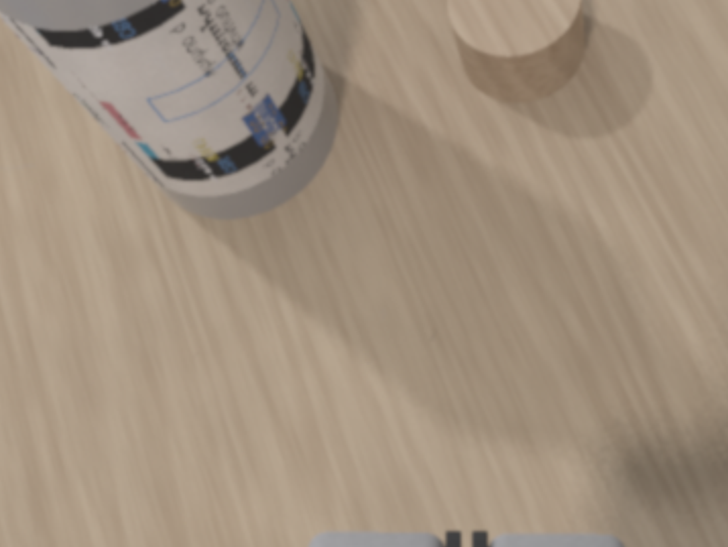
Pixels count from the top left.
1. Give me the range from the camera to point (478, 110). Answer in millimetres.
approx. 301 millimetres
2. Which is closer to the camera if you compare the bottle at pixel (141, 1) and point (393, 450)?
the bottle at pixel (141, 1)
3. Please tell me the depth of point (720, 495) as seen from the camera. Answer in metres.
approx. 0.25 metres
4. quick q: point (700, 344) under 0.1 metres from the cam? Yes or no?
no
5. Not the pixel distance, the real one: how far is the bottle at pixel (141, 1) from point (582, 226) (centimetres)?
approx. 12 centimetres
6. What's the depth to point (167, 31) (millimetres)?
approx. 230 millimetres
